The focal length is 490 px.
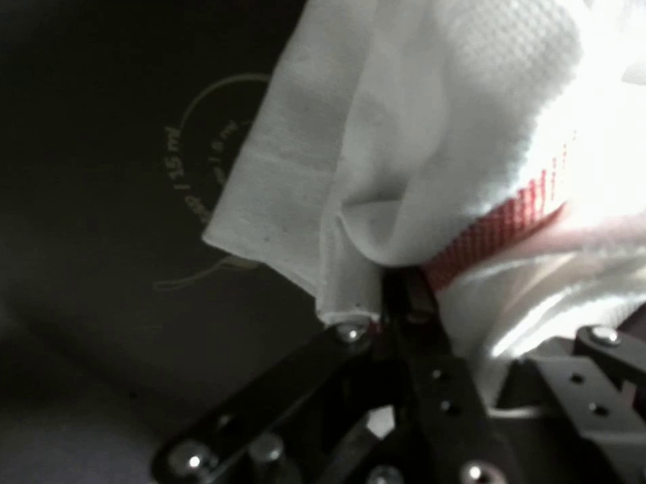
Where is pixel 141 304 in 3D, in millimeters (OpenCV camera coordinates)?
(-71, 24, 197)

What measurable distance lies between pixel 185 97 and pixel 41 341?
120 mm

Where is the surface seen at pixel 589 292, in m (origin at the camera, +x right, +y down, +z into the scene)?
(0.063, 0.012, 0.114)

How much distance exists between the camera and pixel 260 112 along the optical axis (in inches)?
6.54

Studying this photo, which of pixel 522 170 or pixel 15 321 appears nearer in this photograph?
pixel 522 170

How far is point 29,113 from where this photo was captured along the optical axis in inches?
6.89

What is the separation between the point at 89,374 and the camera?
0.212m

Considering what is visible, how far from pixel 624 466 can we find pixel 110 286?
0.178 meters

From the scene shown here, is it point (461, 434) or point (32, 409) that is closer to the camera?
point (461, 434)

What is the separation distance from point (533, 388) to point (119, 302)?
15.7 cm

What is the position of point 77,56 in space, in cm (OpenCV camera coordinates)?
(-8.1, -6.2, 16.8)

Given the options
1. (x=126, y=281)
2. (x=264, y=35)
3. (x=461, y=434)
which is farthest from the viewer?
(x=126, y=281)

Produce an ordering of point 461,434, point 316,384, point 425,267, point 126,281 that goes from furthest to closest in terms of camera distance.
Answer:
point 126,281 > point 425,267 > point 316,384 > point 461,434

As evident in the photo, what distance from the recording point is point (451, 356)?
104mm

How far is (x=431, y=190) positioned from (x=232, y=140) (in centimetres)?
8.0

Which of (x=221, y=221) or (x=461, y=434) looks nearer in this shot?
(x=461, y=434)

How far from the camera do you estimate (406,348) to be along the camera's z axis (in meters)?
0.113

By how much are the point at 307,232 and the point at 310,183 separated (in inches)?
0.68

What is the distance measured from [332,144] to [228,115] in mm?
38

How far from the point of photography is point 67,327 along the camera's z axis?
203 mm

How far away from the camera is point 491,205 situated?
0.115 metres

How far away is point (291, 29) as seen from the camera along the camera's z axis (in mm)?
161

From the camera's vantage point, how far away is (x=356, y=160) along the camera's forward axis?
5.71 inches
